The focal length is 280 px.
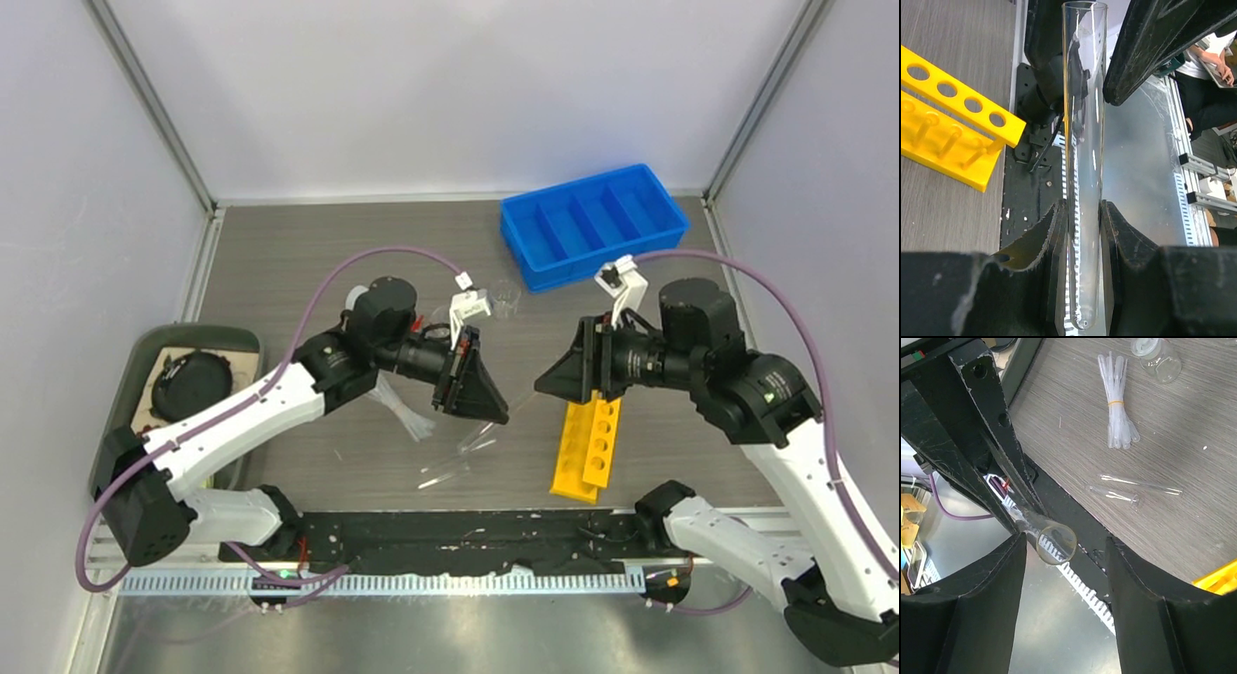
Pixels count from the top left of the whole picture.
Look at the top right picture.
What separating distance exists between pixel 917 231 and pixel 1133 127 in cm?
51.2

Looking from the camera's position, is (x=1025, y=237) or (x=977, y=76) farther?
(x=977, y=76)

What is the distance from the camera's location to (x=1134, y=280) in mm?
46

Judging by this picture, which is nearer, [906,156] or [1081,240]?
[1081,240]

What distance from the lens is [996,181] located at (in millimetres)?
417

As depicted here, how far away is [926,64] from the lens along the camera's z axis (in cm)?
31.6

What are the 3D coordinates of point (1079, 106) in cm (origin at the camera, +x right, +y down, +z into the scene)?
(0.5, -2.7, 12.1)

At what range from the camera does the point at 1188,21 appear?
0.408 feet

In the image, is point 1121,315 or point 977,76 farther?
point 977,76

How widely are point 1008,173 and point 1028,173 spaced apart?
35 mm

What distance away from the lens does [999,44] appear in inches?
20.27

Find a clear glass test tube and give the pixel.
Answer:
[1083,141]

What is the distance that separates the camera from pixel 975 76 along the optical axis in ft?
1.51

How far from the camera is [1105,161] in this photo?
1.874 ft

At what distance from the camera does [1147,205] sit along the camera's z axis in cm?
60.2

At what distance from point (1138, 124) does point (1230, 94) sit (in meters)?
1.24

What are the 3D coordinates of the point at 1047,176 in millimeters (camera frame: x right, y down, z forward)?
(-37, 15, 471)

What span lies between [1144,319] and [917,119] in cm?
39.5
